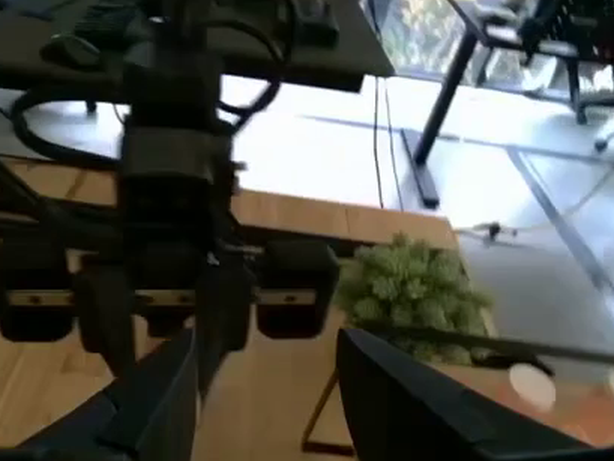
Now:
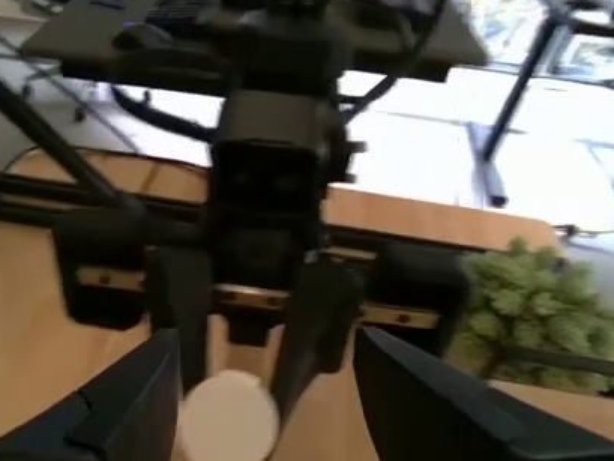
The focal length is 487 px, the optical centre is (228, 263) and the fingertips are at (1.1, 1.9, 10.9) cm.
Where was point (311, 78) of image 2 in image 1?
[195, 107]
